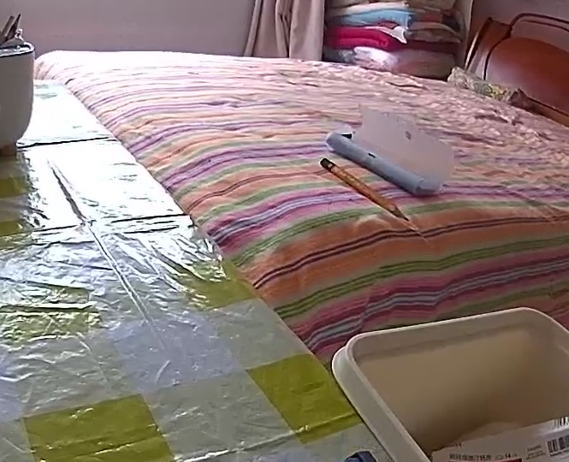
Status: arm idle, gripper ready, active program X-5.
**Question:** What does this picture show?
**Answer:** A bedroom with a striped bed that has a pencil-like object and an open blue case on it, next to a surface with a shiny checked cover and a cream bin.

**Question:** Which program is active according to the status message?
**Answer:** X-5

**Question:** Please verify whether the lens is less than 890 millimeters from the striped bed near (429,198).
**Answer:** yes

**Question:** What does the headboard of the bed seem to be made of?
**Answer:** Polished wood

